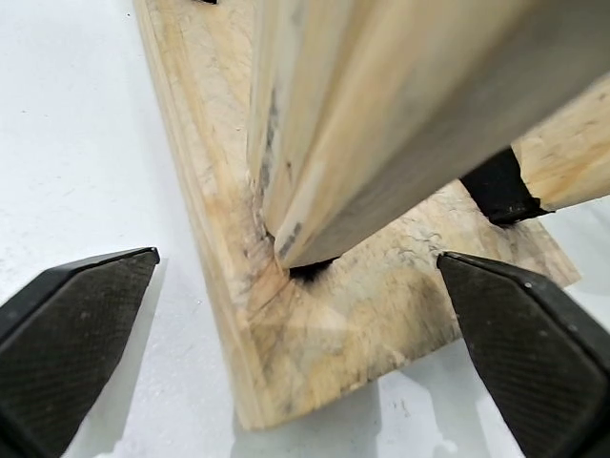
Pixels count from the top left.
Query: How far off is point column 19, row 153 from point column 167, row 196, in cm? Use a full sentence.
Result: Measured in 3D, the distance from point column 167, row 196 to point column 19, row 153 is 5.5 cm.
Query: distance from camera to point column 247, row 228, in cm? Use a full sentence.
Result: The z-distance from the camera to point column 247, row 228 is 8.9 cm.
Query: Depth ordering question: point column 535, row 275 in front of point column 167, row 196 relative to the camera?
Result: yes
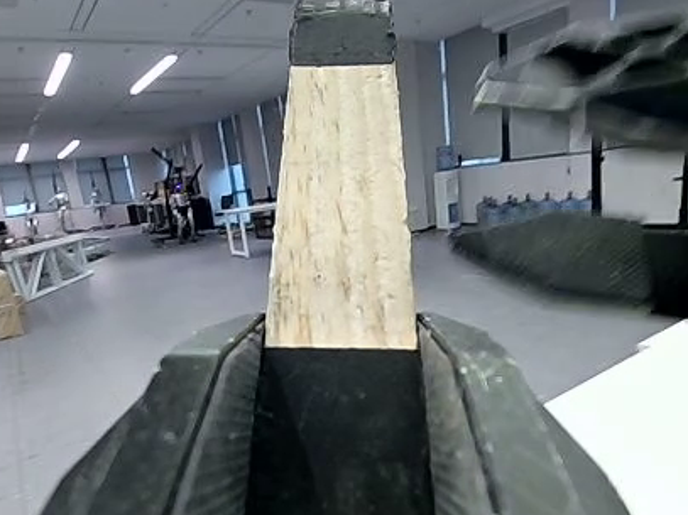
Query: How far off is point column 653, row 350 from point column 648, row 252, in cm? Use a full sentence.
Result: Measured in 3D, the distance from point column 648, row 252 to point column 653, row 350 is 85.8 cm.
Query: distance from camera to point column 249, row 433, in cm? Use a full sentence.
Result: The z-distance from the camera to point column 249, row 433 is 7.9 cm.
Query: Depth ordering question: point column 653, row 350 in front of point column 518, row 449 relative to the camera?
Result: no
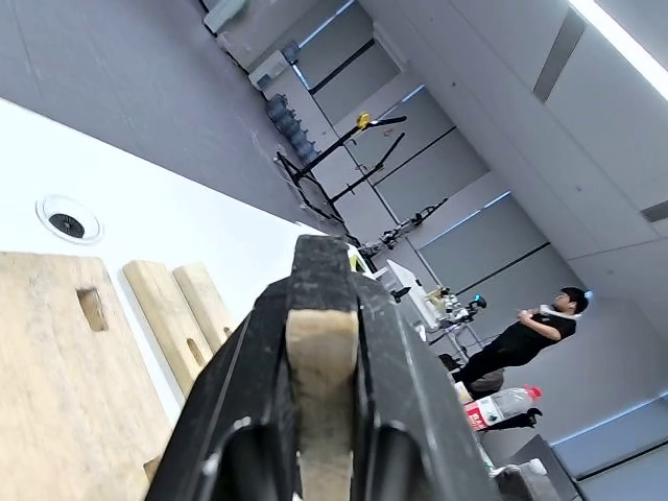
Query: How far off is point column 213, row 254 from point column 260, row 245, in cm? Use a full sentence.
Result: Measured in 3D, the distance from point column 260, row 245 to point column 213, row 254 is 16.4 cm.
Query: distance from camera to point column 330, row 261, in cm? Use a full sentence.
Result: The z-distance from the camera to point column 330, row 261 is 7.8 cm.
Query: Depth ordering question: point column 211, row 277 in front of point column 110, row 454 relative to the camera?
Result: no
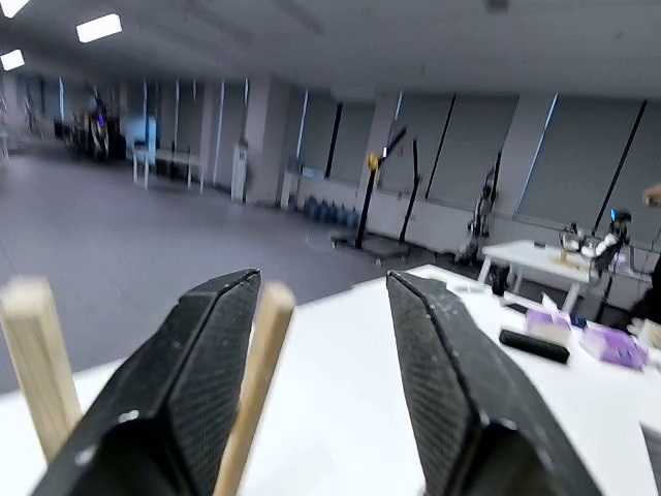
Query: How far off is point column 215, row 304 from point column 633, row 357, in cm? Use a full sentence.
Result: Measured in 3D, the distance from point column 633, row 357 to point column 215, row 304 is 120.9 cm.
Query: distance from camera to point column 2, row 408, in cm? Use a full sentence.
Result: The z-distance from the camera to point column 2, row 408 is 35.8 cm.
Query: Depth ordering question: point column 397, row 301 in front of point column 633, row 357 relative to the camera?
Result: yes
